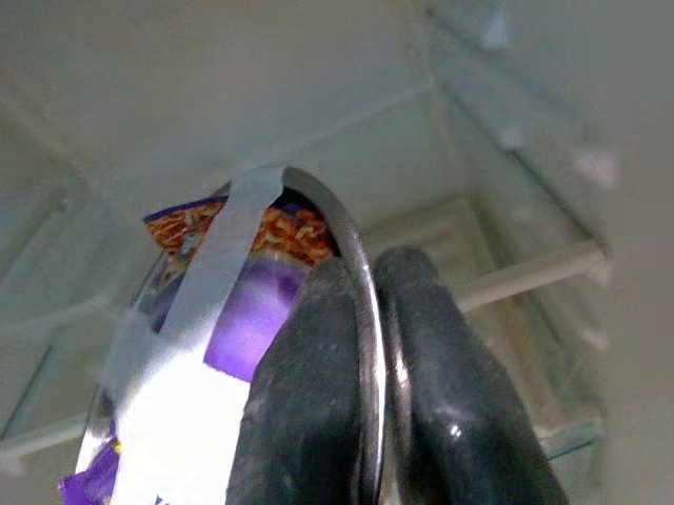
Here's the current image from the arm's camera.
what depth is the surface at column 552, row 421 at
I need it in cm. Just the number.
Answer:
29
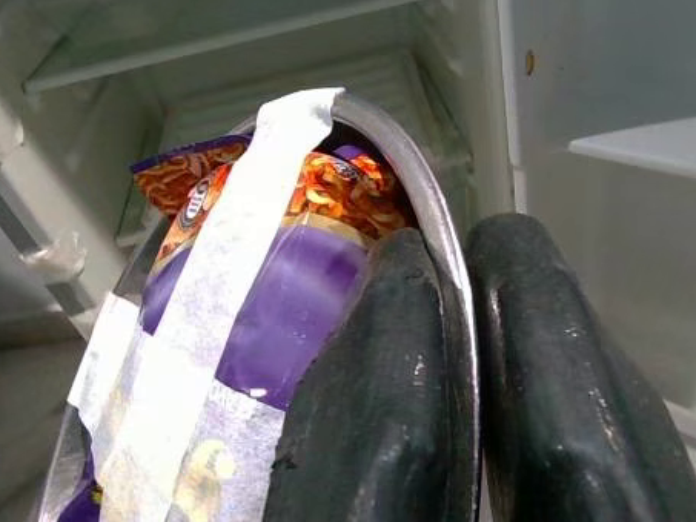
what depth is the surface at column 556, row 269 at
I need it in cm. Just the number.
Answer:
7
